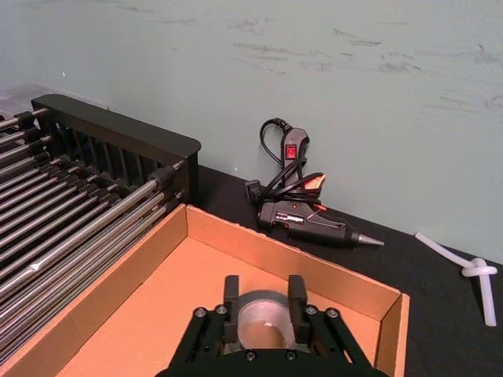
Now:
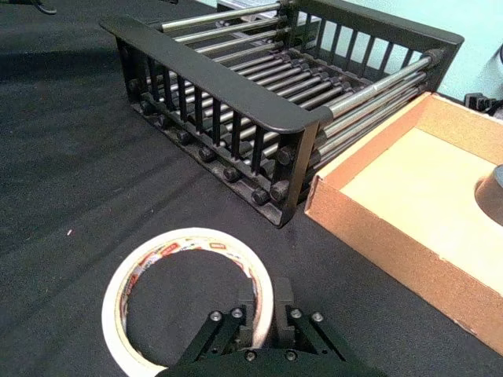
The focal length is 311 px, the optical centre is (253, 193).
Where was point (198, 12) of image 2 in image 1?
out of view
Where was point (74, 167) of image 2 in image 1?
out of view
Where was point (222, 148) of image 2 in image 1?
out of view
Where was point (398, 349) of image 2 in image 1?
out of view
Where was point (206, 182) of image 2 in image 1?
out of view
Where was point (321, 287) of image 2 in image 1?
out of view
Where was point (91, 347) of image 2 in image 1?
out of view
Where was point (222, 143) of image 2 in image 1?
out of view
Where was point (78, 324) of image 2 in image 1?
out of view
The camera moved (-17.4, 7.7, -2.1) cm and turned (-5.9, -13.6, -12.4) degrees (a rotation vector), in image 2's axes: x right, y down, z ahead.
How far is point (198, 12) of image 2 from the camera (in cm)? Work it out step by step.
Match in image 1: out of view, so can't triangulate
Depth by eye ≈ 59.7 cm
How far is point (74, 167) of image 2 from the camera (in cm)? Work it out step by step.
Match in image 1: out of view, so can't triangulate
Depth by eye ≈ 25.1 cm
